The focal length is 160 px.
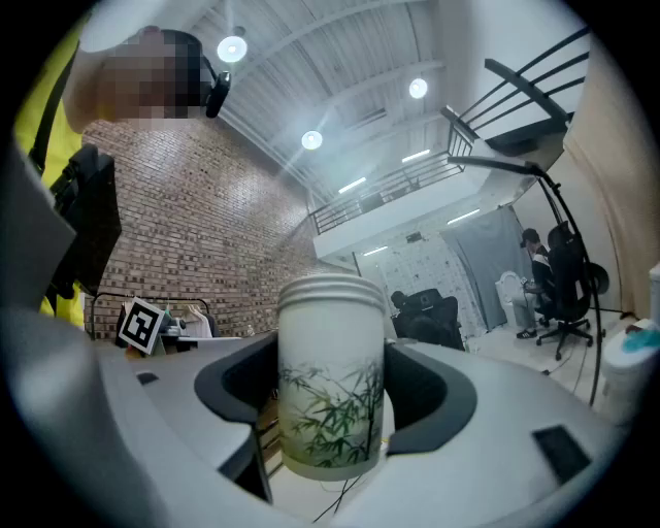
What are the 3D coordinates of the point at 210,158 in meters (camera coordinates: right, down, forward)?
(-2.029, -1.742, 1.929)

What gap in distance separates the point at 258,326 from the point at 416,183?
14.716 ft

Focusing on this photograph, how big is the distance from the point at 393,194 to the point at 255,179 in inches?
131.74

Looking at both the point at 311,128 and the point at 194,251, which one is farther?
the point at 311,128

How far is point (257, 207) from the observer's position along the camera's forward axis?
2675 millimetres

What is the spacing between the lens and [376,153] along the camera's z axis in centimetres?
480.6

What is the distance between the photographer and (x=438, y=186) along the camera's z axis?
9.546 ft

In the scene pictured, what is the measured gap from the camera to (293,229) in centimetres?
352.5

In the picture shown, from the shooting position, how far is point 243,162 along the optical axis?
8.750 feet

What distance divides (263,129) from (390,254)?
4524mm

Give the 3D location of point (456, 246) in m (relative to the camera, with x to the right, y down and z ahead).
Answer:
(1.995, -0.237, 2.093)

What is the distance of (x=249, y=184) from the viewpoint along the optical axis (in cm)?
263.9

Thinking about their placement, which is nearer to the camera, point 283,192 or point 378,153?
point 283,192

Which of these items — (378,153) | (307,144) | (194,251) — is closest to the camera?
(194,251)

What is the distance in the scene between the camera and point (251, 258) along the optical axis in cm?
219.7

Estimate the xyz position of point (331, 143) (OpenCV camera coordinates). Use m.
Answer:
(-0.002, -3.652, 4.136)

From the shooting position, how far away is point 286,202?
3.65m

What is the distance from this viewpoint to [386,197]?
3918mm

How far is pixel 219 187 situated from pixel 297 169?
333.4 cm

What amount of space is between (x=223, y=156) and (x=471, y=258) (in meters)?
4.60

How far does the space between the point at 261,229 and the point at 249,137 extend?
2773 millimetres

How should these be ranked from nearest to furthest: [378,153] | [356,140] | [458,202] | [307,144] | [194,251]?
1. [194,251]
2. [458,202]
3. [307,144]
4. [356,140]
5. [378,153]

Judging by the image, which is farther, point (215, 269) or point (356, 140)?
point (356, 140)
